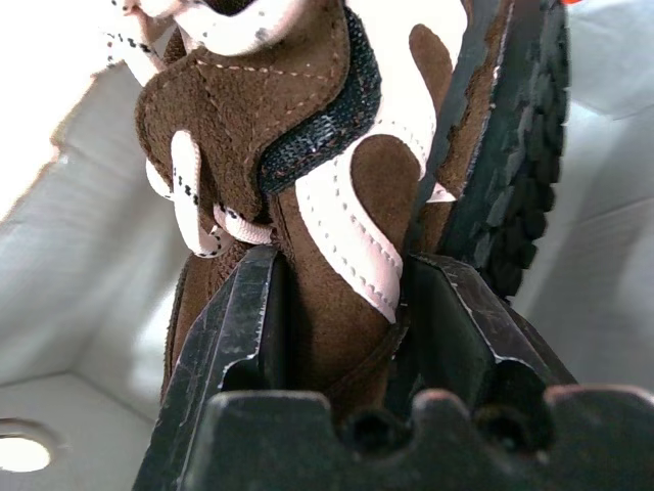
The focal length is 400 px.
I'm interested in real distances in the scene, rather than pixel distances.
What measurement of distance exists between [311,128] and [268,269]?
1.12 inches

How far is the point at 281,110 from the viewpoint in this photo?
0.076m

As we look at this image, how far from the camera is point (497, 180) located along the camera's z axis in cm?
10.8

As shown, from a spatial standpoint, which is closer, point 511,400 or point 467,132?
point 511,400

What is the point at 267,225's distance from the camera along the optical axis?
8.9 cm

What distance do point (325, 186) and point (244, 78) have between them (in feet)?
0.085

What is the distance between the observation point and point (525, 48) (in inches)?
4.45

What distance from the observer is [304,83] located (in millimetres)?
74

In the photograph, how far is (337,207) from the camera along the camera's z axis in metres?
0.079

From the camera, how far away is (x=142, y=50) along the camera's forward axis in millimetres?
86

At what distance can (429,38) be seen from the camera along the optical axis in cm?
9.1

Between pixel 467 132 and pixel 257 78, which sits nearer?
pixel 257 78

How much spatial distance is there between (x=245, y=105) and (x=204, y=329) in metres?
0.043

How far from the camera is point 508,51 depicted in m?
0.111

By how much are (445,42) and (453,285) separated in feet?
0.198

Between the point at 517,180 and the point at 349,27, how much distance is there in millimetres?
69

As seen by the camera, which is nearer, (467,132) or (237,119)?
(237,119)

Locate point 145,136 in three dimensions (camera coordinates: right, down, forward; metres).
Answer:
(-0.039, -0.024, 0.088)

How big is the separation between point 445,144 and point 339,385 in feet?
0.217

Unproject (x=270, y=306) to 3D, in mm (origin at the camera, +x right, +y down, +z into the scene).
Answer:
(-9, 11, 71)

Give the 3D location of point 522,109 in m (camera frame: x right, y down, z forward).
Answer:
(0.055, -0.037, 0.110)
